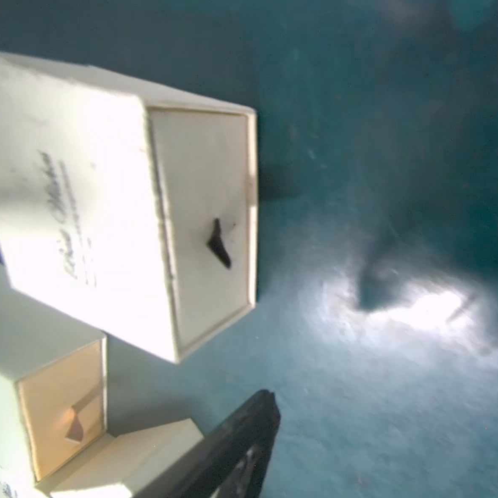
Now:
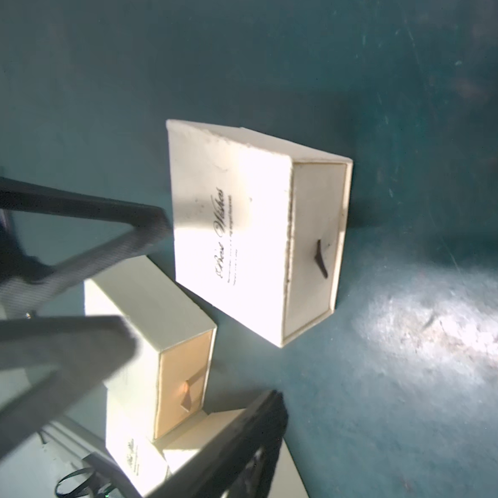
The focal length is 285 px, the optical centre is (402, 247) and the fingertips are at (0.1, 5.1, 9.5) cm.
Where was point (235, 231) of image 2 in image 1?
[81, 213]
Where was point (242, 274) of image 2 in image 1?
[103, 273]
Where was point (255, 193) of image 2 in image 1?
[98, 156]
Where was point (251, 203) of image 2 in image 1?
[95, 172]
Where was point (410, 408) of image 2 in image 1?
[357, 402]
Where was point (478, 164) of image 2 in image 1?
[417, 113]
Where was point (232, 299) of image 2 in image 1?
[97, 307]
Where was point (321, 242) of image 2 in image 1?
[221, 221]
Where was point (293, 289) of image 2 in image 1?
[182, 286]
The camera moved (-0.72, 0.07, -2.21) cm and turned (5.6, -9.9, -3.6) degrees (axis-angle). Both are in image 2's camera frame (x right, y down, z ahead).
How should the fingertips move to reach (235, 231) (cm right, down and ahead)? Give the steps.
Match in image 1: (81, 213)
Lens distortion: small
With the camera's turn undone = (81, 213) rotated by (-5.6, 9.9, 3.6) degrees = (179, 229)
Disparity in x = 179 - 235 = -56 px
Pixels from centre = 179 - 402 = -223 px
Depth = (focal length × move right - pixels from centre × move ahead) / disparity = (285 × (-0.72) - (-223) × (-2.21)) / (-56) = (-205.2 - 492.83) / (-56) = -698.03 / (-56) = 12.5 cm
Right of the camera = (x - centre x) × depth / focal length = (235 - 402) × 12.5 / 285 = -7.3 cm
Down from the camera = (y - centre y) × depth / focal length = (231 - 247) × 12.5 / 285 = -0.7 cm
From the fingertips = (right, down, depth) - fingertips = (-7.3, -0.7, 12.5) - (0.1, 5.1, 9.5) = (-7.4, -5.8, 3.0) cm
Is that point where the fingertips would close? no
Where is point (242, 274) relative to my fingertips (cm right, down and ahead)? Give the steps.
Match in image 1: (103, 273)
Lens distortion: small
With the camera's turn undone = (103, 273) rotated by (-5.6, 9.9, 3.6) degrees = (187, 281)
Disparity in x = 187 - 242 = -55 px
Pixels from centre = 187 - 402 = -215 px
Depth = (focal length × move right - pixels from centre × move ahead) / disparity = (285 × (-0.72) - (-215) × (-2.21)) / (-55) = (-205.2 - 475.15) / (-55) = -680.35 / (-55) = 12.4 cm
Right of the camera = (x - centre x) × depth / focal length = (242 - 402) × 12.4 / 285 = -7.0 cm
Down from the camera = (y - centre y) × depth / focal length = (274 - 247) × 12.4 / 285 = 1.2 cm
From the fingertips = (right, down, depth) - fingertips = (-7.0, 1.2, 12.4) - (0.1, 5.1, 9.5) = (-7.1, -3.9, 2.9) cm
Is that point where the fingertips would close? no
